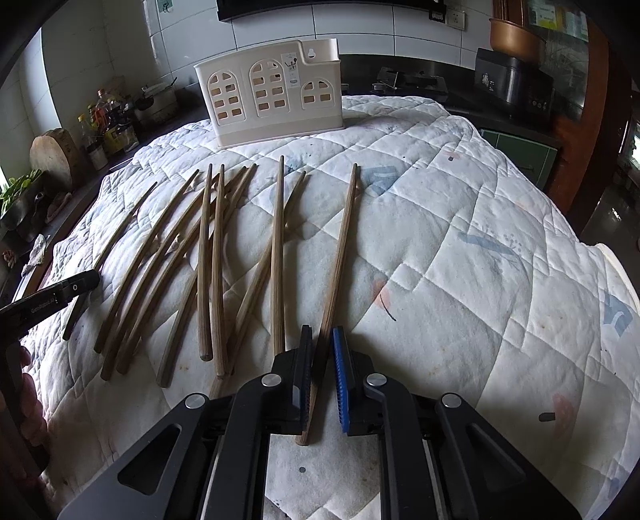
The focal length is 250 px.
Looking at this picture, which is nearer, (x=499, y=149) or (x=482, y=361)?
(x=482, y=361)

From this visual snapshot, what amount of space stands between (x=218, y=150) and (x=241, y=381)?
0.34 metres

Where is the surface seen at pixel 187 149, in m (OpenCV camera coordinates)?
(-0.237, -0.222, 0.356)

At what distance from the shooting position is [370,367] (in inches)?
3.47

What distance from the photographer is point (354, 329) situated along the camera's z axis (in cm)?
13.2

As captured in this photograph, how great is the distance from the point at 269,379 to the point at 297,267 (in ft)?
0.31

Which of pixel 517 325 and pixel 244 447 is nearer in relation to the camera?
pixel 244 447

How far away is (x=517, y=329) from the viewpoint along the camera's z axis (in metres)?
0.12

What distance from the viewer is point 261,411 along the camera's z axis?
2.44 inches

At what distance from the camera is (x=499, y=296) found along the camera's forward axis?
0.13 meters

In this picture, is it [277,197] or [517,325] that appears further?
[277,197]

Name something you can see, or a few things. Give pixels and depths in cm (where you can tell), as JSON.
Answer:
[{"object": "appliance", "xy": [512, 83]}, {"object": "cream utensil holder", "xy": [272, 100], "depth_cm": 26.6}]

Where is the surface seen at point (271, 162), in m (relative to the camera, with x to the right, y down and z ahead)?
(-0.055, -0.128, 0.262)

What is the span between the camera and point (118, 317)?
0.483 ft

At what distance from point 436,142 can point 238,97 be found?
0.902ft

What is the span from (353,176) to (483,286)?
0.15m

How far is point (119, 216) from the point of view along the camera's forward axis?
25.3 centimetres

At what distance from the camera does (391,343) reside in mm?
124
